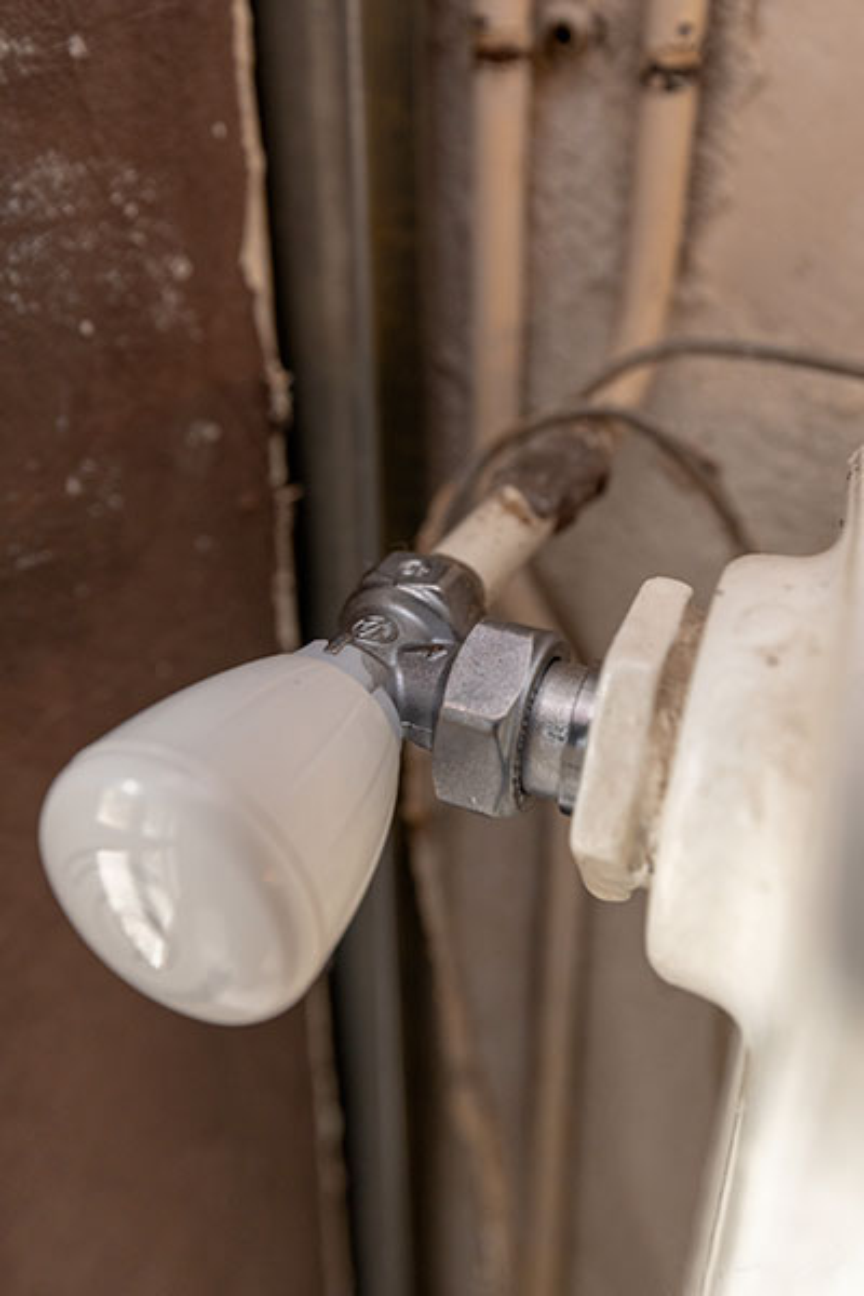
How far back from the lens is the white plastic valve knob @ (230,832)?
[A] 5.4 inches [B] 10.9 inches [C] 45.6 inches [D] 22.3 inches
Answer:
B
Estimate depth: the point at (106,387).
[A] 23.6 inches [B] 15.8 inches
Answer:
B
Work out how far the white plastic valve knob @ (230,832) is from the metal pipe fitting @ (471,685).
[A] 4.7 inches [B] 2.3 inches
Answer:
B
